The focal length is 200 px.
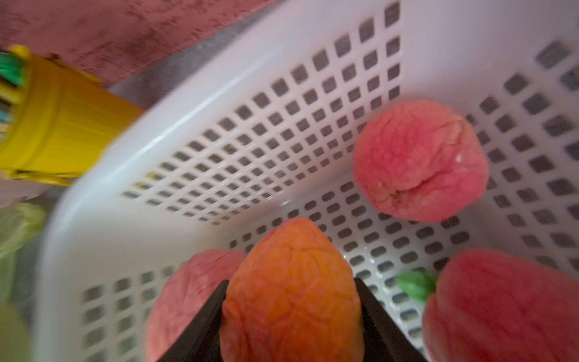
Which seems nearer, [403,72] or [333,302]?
[333,302]

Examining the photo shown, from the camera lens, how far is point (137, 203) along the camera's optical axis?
0.127 m

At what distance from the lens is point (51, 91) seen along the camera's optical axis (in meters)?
0.163

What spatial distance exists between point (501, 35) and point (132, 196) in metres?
0.189

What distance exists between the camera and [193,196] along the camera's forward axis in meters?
0.140

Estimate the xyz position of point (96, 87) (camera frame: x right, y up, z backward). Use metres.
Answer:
(-0.192, 0.085, -0.205)

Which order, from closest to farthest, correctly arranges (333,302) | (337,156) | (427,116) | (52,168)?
(333,302) < (427,116) < (337,156) < (52,168)

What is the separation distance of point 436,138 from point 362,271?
0.098 m

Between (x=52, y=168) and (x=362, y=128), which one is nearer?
(x=362, y=128)

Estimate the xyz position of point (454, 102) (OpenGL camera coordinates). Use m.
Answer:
(0.087, 0.036, -0.104)

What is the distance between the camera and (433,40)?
0.292 ft

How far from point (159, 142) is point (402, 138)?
4.72 inches

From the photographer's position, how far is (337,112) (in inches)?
4.66

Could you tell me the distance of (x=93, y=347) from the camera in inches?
4.47

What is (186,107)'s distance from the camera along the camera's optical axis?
9.7cm

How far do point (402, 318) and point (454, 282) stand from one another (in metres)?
0.058

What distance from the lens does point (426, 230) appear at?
0.443ft
